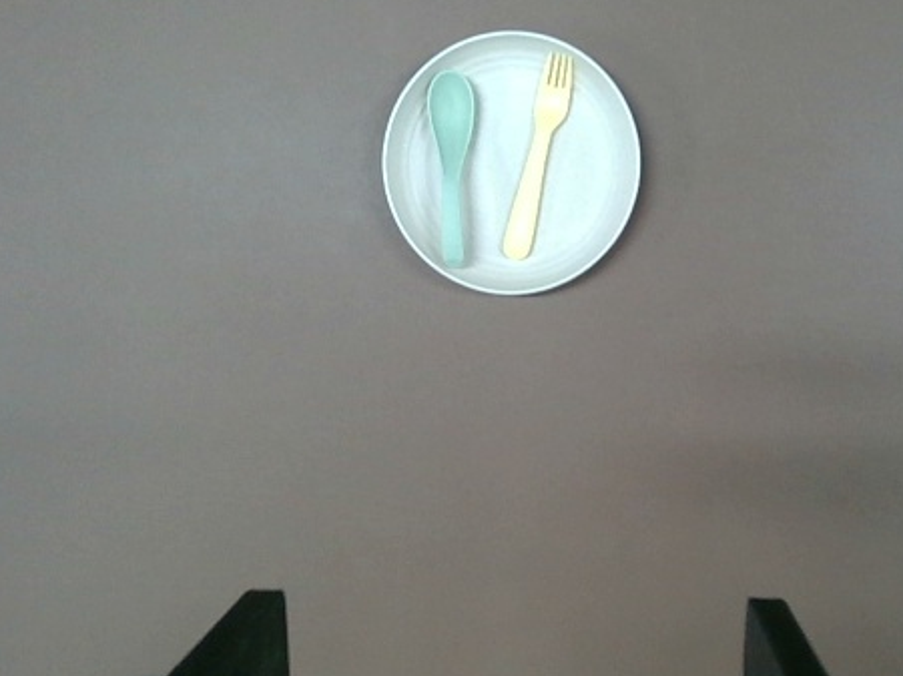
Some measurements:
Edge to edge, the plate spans 20.3 cm.
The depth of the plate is 61.4 cm.
